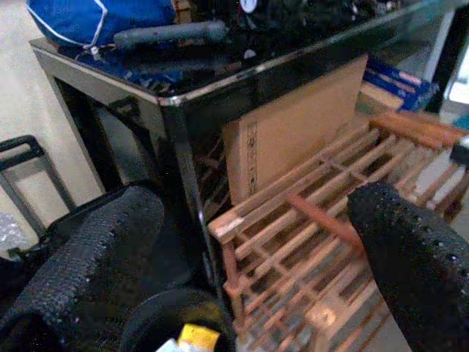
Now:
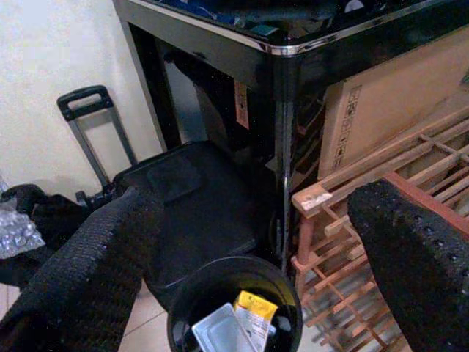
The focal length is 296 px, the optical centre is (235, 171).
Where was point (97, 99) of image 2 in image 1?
[25, 149]
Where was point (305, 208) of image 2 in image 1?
[219, 234]
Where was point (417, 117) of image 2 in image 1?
[321, 142]
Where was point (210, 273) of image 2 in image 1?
[148, 311]
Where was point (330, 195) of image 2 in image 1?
[242, 220]
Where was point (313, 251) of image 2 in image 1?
[244, 274]
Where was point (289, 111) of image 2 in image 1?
[186, 150]
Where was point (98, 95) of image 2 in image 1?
[27, 145]
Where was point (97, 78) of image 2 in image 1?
[24, 127]
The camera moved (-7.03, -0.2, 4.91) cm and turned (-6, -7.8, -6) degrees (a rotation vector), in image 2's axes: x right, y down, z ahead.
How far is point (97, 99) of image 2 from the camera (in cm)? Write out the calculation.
In image 1: (25, 149)
Lens distortion: small
Corrected for the turn = (25, 149) rotated by (6, 7.8, 6) degrees = (82, 102)
Shift in x = 82 - 97 = -15 px
Pixels from centre = 82 - 235 = -153 px
Depth = (focal length * move right - pixels from centre * move ahead) / shift = (296 * (-7.03) - (-153) * 4.91) / (-15) = (-2080.88 - (-751.23)) / (-15) = -1329.65 / (-15) = 88.6 cm
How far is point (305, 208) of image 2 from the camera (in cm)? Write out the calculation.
In image 1: (219, 234)
Lens distortion: small
Corrected for the turn = (219, 234) rotated by (6, 7.8, 6) degrees = (254, 202)
Shift in x = 254 - 305 = -51 px
Pixels from centre = 254 - 235 = 19 px
Depth = (focal length * move right - pixels from centre * move ahead) / shift = (296 * (-7.03) - 19 * 4.91) / (-51) = (-2080.88 - 93.29) / (-51) = -2174.17 / (-51) = 42.6 cm
